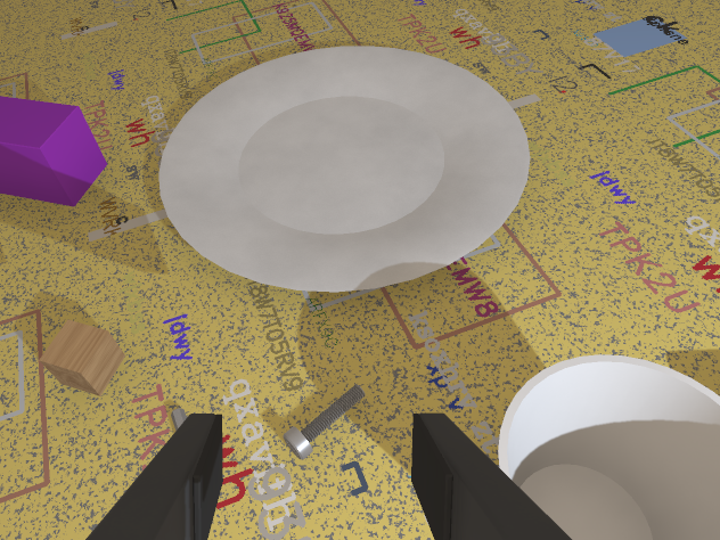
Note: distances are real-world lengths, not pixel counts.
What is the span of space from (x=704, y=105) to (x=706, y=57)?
6.4cm

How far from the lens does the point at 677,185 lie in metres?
0.386

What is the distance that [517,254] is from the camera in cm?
35.4

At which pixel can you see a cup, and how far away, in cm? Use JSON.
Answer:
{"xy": [641, 457], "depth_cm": 24.9}

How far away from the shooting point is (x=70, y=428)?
290mm

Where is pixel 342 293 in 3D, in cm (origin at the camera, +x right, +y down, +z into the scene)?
(-1.1, 1.4, 34.0)

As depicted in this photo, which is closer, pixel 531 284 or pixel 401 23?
pixel 531 284

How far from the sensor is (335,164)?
0.406 meters

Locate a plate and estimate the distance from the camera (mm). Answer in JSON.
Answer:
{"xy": [344, 169], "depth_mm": 402}

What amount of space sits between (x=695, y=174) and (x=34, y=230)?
0.445m

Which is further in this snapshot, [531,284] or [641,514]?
[531,284]

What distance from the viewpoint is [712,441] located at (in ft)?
0.719

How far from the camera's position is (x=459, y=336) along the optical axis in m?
0.320

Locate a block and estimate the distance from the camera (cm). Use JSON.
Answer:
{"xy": [83, 357], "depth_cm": 28.7}

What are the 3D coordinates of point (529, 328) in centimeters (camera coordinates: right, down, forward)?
(9.2, 3.2, 32.2)

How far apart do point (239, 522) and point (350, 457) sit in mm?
60

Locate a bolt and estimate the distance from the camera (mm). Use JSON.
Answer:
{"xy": [321, 423], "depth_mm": 278}

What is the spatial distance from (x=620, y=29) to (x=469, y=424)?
1.280ft

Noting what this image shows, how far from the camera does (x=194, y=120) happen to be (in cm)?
42.8

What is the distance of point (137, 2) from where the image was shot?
58.2 centimetres
